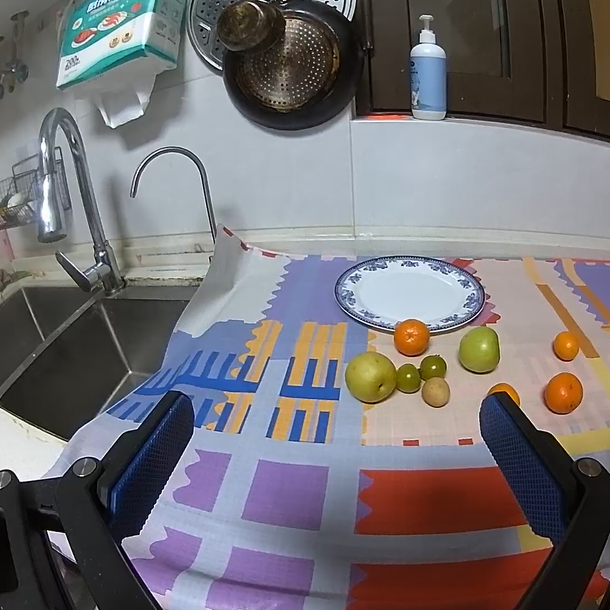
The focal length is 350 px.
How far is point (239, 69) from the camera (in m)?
0.440
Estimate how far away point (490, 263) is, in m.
0.567
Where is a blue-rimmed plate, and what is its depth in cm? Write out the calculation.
Position in the image: (383, 292)
Endpoints: (335, 290), (484, 297)
Apparent size = √((484 − 335)² + (297 − 290)²) = 149 px
True size ≈ 21.7 cm
Depth = focal length × true size / apparent size = 350 × 21.7 / 149 = 51.0 cm
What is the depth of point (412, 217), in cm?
58.1
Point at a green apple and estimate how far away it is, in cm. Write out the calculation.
Position in the image: (370, 376)
Endpoints: (348, 388), (394, 365)
Apparent size = √((394 − 348)² + (388 − 365)²) = 51 px
True size ≈ 4.8 cm
Depth = focal length × true size / apparent size = 350 × 4.8 / 51 = 32.9 cm
